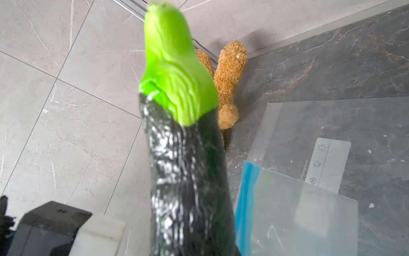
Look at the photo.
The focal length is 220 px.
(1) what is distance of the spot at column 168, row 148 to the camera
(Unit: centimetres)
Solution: It's 6.3 centimetres away.
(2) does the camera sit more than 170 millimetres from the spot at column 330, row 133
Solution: yes
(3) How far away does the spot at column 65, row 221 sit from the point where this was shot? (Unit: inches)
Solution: Around 4.0 inches.
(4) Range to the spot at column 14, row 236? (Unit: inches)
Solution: Looks like 3.9 inches.
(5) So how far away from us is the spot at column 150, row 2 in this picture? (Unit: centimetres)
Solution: 63.1 centimetres, roughly.
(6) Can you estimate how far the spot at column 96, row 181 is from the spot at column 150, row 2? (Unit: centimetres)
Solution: About 51.7 centimetres apart.
